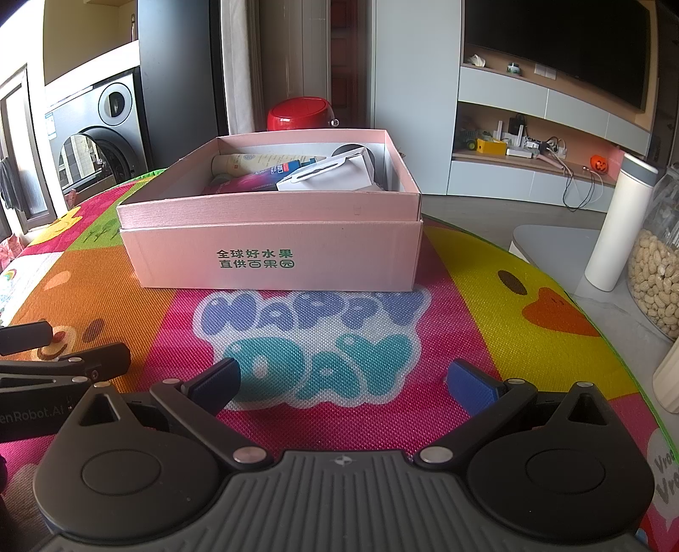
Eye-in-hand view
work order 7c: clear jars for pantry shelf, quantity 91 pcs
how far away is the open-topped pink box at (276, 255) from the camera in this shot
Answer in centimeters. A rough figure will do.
Around 19 cm.
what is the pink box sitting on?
it's sitting on a colorful cloth with cartoon designs.
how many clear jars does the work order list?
the work order lists 91 pcs.
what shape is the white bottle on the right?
a tall cylinder
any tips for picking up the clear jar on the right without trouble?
hold it steady and keep it upright
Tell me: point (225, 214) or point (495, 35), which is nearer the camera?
Going with point (225, 214).
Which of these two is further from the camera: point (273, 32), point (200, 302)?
My answer is point (273, 32).
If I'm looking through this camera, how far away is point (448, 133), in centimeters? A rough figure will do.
That's 148 cm.
